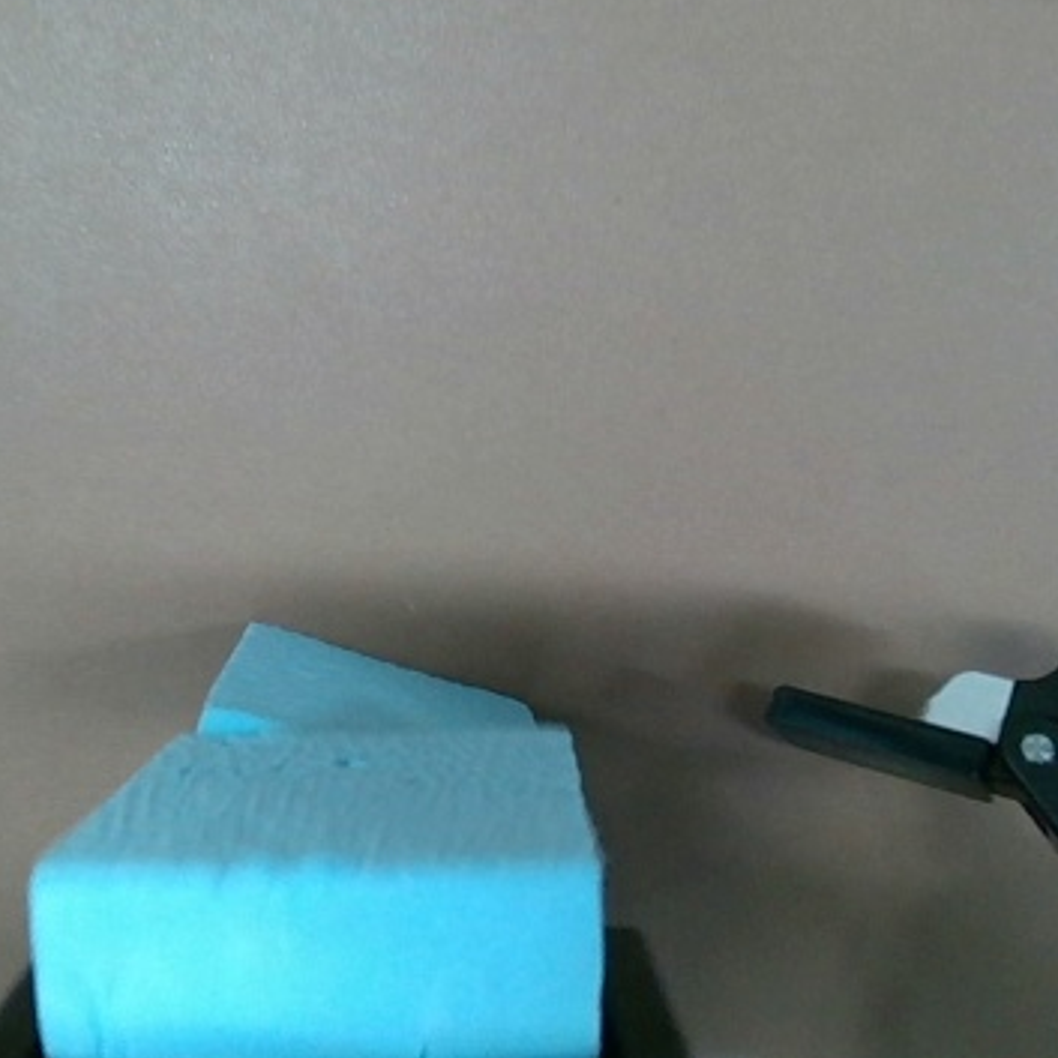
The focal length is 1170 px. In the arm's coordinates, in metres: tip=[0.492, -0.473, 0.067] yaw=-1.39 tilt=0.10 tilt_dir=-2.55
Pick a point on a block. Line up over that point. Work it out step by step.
Block: at (316, 948)
Going straight down, the gripper lands at: (350, 979)
Gap right in the image ≈ -0.002 m
Gap up in the image ≈ 0.029 m
Image right, in the arm's axes = (cos(yaw), sin(yaw)) = (cos(-1.39), sin(-1.39)) = (0.180, -0.984)
Image up, in the arm's axes = (-sin(yaw), cos(yaw)) = (0.984, 0.180)
Move = gap right × image right + gap up × image up = -0.002 × (0.180, -0.984) + 0.029 × (0.984, 0.180) = (0.028, 0.007) m
Goal = tip + move = (0.492, -0.473) + (0.028, 0.007) = (0.520, -0.466) m
Length of the move = √(0.028² + 0.007²) = 0.029 m
Lined up to begin with (within 0.02 m)? 0.029 ≥ 0.02, so no
